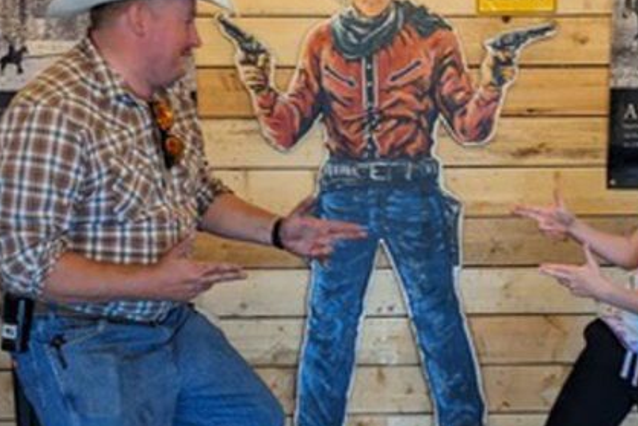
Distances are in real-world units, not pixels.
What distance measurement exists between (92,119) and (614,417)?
1.26m

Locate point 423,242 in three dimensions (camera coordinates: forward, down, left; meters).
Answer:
(3.83, 0.08, -0.29)

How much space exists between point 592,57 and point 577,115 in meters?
0.17

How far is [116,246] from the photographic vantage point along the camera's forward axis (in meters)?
2.67

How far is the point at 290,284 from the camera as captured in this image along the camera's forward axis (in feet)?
12.7

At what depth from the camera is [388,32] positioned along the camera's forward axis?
3.75 m

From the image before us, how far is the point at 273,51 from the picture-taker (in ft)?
12.4

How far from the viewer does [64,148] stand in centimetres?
254

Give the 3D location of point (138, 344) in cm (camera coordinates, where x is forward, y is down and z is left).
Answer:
(274, 26, 36)

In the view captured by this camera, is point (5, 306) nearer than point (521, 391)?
Yes

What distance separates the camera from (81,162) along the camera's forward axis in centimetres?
256

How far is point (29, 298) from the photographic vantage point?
2.60 meters

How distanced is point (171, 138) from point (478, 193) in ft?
4.16

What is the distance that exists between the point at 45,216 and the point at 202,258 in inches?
53.1

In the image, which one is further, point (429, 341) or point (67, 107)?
point (429, 341)

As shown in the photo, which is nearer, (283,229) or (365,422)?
(283,229)

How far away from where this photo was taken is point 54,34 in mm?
3782

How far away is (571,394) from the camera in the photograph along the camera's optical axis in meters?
2.93

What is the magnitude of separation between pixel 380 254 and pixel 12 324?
4.72 feet

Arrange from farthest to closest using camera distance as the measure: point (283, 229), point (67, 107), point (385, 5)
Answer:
point (385, 5) > point (283, 229) > point (67, 107)

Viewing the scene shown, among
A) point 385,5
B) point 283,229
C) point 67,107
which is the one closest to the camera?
point 67,107

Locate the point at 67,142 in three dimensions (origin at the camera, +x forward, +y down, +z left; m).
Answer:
(2.55, -0.13, 0.46)

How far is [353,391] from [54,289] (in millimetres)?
1529
